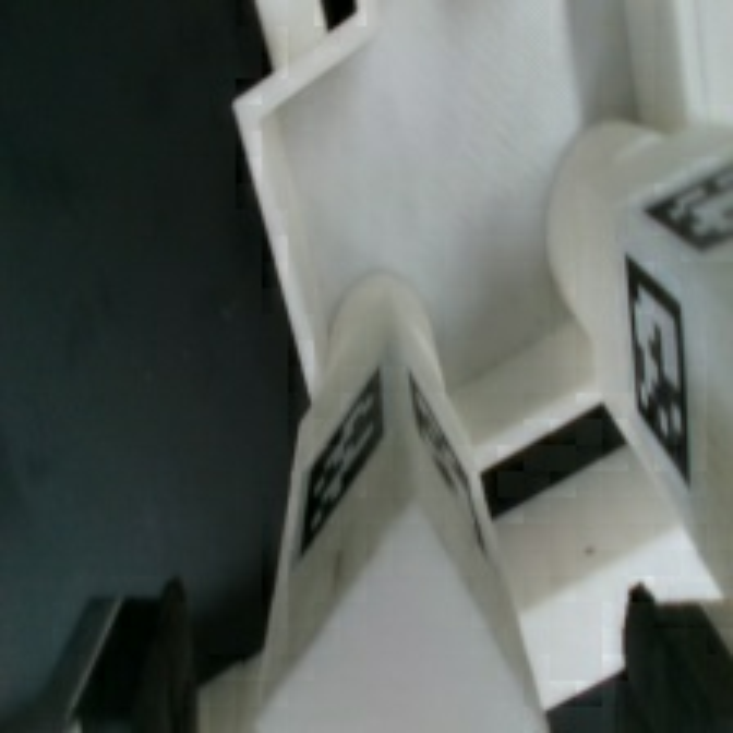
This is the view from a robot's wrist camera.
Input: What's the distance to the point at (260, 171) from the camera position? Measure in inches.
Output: About 4.7 inches from the camera.
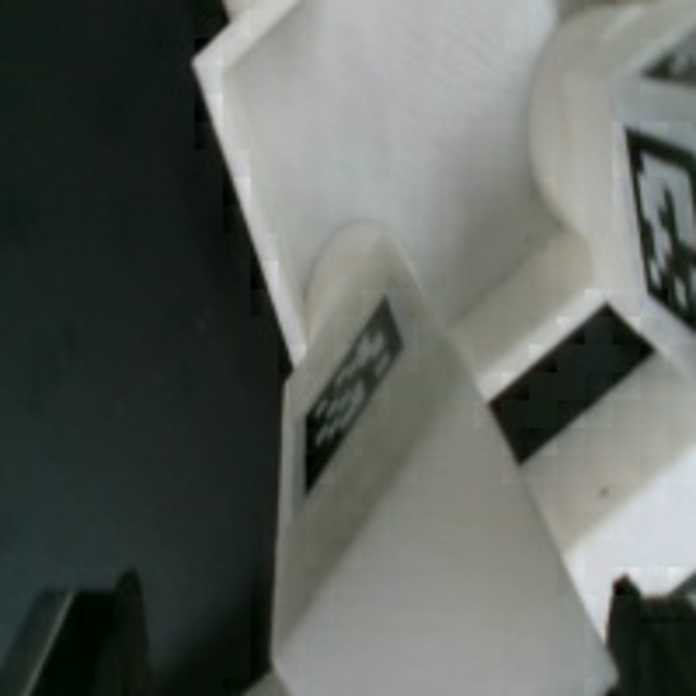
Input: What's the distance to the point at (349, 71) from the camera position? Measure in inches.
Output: About 5.6 inches from the camera.
